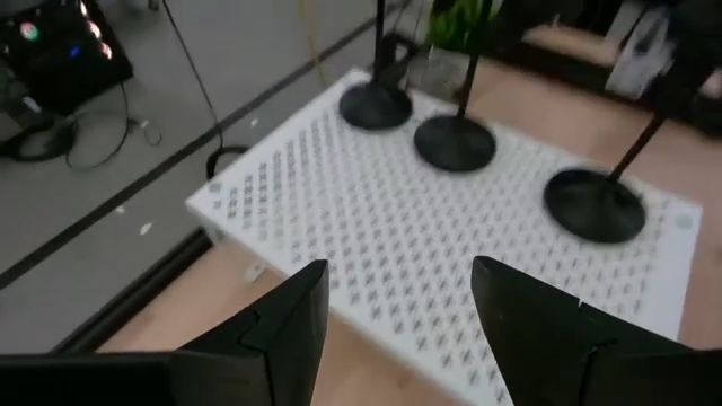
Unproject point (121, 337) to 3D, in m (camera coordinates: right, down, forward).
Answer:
(-0.234, 0.127, 0.350)

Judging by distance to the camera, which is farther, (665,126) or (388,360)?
(665,126)

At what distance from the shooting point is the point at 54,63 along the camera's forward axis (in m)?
1.82

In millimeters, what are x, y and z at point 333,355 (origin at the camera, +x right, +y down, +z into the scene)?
(-28, 138, 338)

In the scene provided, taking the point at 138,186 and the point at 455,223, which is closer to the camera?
the point at 455,223

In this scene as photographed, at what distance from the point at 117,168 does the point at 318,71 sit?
1.14 meters

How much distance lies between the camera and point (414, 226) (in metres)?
0.26

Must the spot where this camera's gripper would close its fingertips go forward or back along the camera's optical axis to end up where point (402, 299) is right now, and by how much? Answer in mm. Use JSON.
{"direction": "forward", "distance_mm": 117}

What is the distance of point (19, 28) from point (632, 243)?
2.42 meters

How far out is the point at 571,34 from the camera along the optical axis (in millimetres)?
673

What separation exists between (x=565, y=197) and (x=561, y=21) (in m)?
0.18

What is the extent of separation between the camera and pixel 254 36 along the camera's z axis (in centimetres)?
236.4

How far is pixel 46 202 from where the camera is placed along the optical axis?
1554mm

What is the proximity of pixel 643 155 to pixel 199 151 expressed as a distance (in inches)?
66.86

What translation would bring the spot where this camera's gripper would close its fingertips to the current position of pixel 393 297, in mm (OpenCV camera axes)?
(8, 37, 118)

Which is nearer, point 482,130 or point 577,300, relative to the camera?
point 577,300

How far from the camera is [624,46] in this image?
2.069ft

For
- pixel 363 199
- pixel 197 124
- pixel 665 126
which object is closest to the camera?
pixel 363 199

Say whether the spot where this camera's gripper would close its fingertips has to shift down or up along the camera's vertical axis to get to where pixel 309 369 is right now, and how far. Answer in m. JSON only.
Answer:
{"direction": "down", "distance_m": 0.018}

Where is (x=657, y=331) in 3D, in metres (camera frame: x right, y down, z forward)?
(0.171, 0.073, 0.211)

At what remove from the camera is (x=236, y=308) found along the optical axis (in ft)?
1.21

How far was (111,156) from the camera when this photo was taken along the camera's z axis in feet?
5.62

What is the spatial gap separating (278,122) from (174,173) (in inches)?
21.20

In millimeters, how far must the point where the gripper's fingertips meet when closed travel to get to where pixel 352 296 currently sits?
126

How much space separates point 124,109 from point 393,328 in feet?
7.28

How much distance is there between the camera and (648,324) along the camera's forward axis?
214 mm

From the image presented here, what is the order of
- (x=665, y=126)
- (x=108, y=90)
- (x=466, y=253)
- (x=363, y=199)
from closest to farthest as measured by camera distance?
(x=466, y=253), (x=363, y=199), (x=665, y=126), (x=108, y=90)
